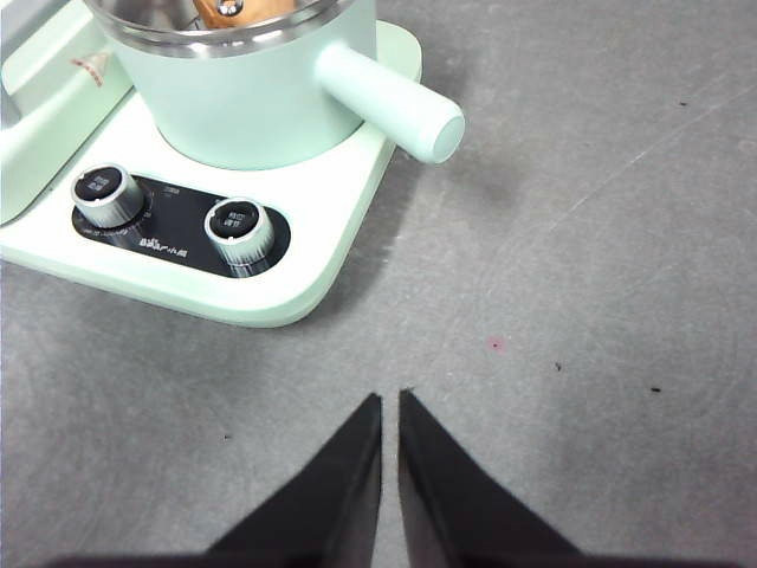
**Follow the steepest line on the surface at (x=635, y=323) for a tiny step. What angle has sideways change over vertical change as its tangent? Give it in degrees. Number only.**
90

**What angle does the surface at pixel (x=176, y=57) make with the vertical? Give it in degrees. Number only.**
4

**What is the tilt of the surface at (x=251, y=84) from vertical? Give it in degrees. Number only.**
1

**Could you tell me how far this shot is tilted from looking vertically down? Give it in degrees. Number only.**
32

